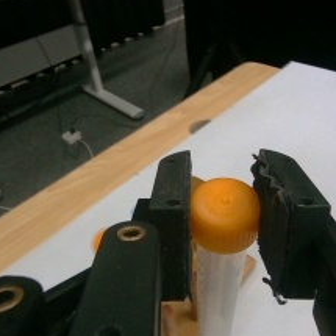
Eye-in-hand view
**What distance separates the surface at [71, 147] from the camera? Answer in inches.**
In camera coordinates, the surface at [71, 147] has a depth of 62.1 in.

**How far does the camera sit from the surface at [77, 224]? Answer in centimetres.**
Measured from the camera, the surface at [77, 224] is 38.3 cm away.

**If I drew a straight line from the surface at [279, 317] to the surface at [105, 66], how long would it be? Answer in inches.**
The 3D distance between the surface at [279, 317] and the surface at [105, 66] comes to 84.7 in.

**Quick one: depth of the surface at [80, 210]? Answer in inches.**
Measured from the camera, the surface at [80, 210] is 16.8 in away.

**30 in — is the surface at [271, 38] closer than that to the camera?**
no

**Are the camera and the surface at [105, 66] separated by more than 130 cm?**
yes

